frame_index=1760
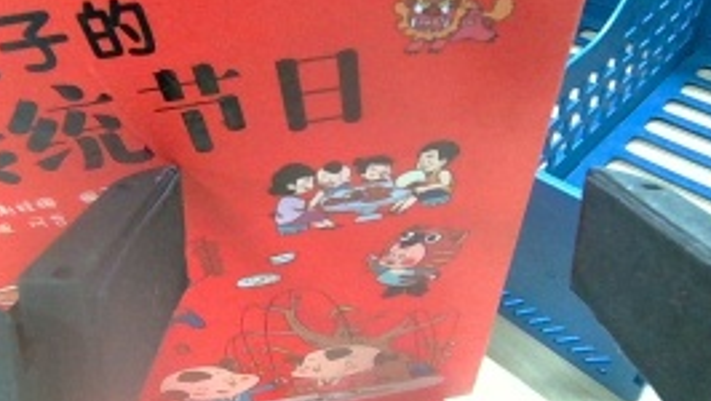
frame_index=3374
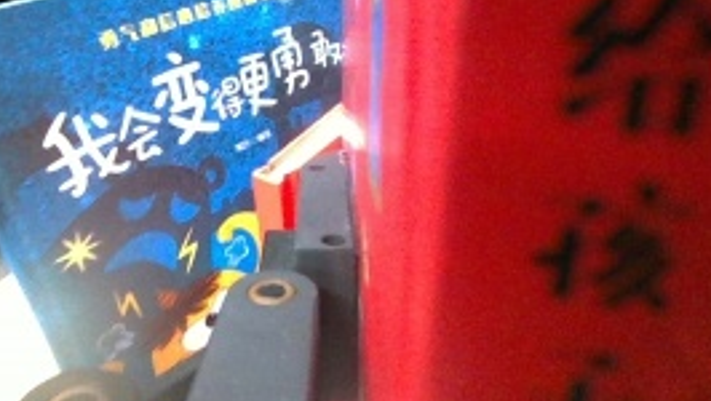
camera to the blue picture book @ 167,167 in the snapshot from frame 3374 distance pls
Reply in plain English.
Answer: The photo places the blue picture book @ 167,167 in the snapshot from frame 3374 at a depth of 25.9 cm.
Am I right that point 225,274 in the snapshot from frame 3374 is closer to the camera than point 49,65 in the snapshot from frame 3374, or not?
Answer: No.
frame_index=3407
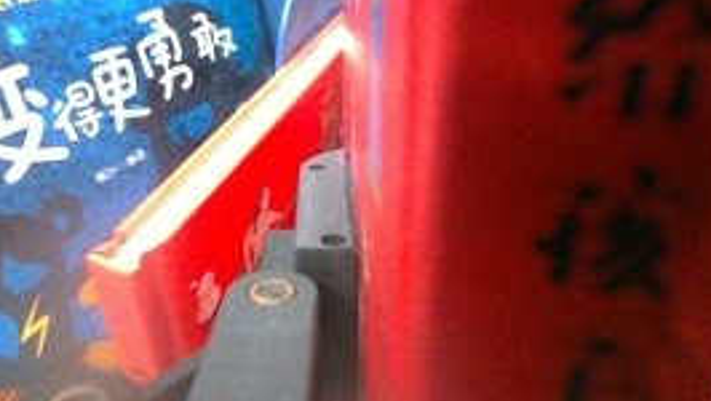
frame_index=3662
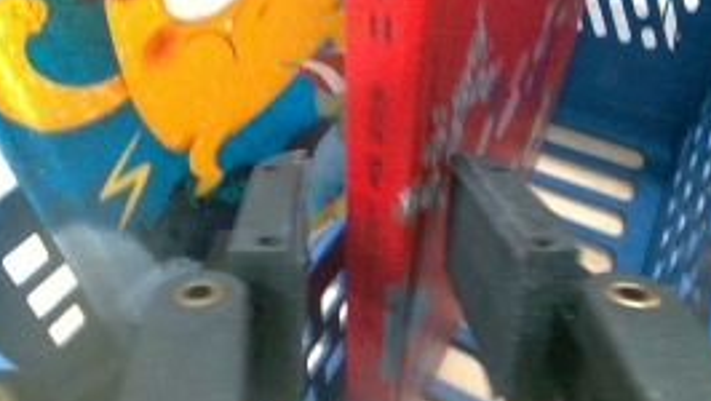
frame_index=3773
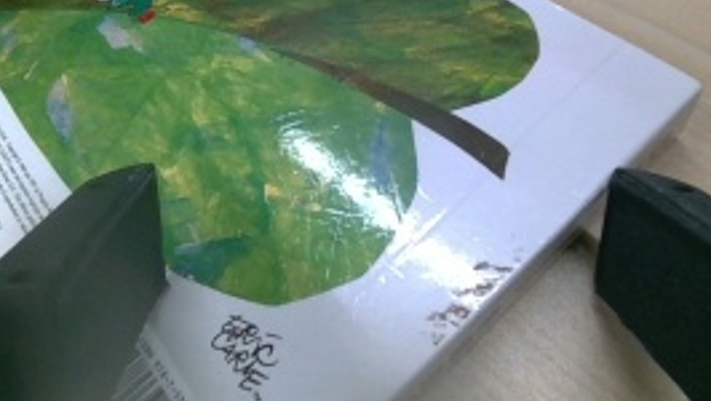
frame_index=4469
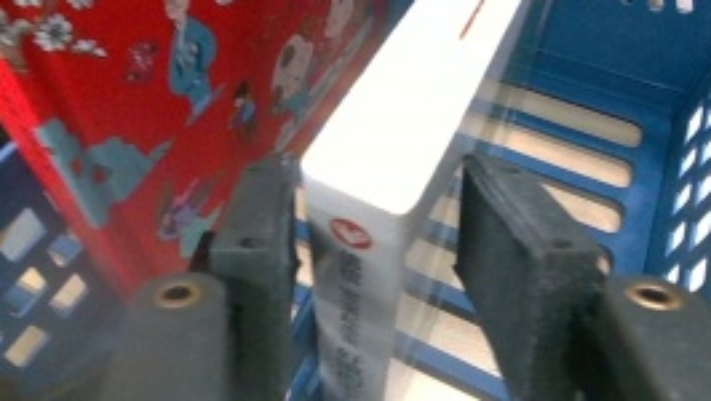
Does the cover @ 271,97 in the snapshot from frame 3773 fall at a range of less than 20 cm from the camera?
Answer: Yes.
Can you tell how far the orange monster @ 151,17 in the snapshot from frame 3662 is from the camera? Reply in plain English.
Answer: The range from the camera to the orange monster @ 151,17 in the snapshot from frame 3662 is 14.9 cm.
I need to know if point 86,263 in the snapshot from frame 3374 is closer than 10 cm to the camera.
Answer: No.
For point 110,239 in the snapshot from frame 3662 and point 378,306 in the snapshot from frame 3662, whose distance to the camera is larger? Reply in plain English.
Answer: Of point 110,239 in the snapshot from frame 3662 and point 378,306 in the snapshot from frame 3662, the camera is farther from point 110,239 in the snapshot from frame 3662.
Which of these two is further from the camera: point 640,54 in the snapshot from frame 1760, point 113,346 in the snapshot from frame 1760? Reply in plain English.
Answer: As for point 640,54 in the snapshot from frame 1760 and point 113,346 in the snapshot from frame 1760, the farther away is point 640,54 in the snapshot from frame 1760.
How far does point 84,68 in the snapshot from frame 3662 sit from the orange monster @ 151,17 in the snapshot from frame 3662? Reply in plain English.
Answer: Straight-line distance, the orange monster @ 151,17 in the snapshot from frame 3662 to point 84,68 in the snapshot from frame 3662: 2.2 cm.
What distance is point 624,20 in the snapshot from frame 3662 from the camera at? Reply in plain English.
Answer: From the lens, point 624,20 in the snapshot from frame 3662 is about 26.4 cm away.
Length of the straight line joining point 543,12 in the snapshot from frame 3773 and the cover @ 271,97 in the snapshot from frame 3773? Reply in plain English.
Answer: From point 543,12 in the snapshot from frame 3773 to the cover @ 271,97 in the snapshot from frame 3773 it is 5.8 cm.
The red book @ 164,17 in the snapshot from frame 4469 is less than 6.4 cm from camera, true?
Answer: No.
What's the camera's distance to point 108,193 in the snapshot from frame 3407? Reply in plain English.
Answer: The depth of point 108,193 in the snapshot from frame 3407 is 21.0 cm.
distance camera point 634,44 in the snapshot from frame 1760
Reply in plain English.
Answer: Point 634,44 in the snapshot from frame 1760 lies at roughly 29.7 cm from the camera.
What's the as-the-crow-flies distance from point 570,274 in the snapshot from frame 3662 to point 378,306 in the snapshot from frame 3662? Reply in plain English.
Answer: Point 378,306 in the snapshot from frame 3662 lies at a distance from point 570,274 in the snapshot from frame 3662 of about 4.4 cm.
